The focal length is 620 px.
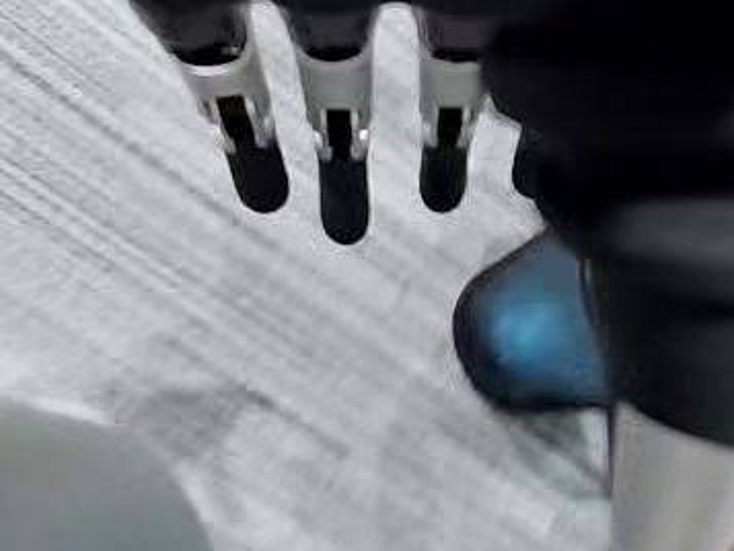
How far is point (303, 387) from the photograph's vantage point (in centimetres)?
58.6

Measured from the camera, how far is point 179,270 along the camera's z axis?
57.4 centimetres

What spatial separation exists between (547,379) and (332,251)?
24.8cm

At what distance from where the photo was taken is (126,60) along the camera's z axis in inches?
23.92

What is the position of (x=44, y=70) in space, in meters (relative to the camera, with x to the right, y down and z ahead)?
(-0.279, -0.175, 0.579)

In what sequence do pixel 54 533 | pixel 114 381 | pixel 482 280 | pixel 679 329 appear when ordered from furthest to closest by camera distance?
1. pixel 482 280
2. pixel 114 381
3. pixel 54 533
4. pixel 679 329

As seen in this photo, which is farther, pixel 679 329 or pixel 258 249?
pixel 258 249

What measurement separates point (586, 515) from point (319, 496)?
0.31 m

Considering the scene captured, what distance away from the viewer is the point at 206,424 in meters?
0.55

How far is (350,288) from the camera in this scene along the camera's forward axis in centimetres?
63.0

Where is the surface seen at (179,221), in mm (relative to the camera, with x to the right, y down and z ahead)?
(-170, -48, 587)

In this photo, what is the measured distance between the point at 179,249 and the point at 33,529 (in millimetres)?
452

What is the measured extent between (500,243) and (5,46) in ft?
1.66

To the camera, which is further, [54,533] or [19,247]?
[19,247]

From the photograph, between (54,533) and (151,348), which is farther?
(151,348)

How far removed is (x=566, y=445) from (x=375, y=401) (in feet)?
0.77

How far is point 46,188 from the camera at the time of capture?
55.4 centimetres

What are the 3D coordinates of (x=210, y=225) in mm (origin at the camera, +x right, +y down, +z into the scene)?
(-144, -46, 596)

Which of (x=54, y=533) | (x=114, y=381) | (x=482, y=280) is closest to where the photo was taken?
(x=54, y=533)

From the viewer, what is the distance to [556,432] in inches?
26.33

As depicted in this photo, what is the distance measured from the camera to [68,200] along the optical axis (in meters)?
0.56

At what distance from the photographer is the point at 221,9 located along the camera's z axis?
0.08m

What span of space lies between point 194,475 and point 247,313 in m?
0.15
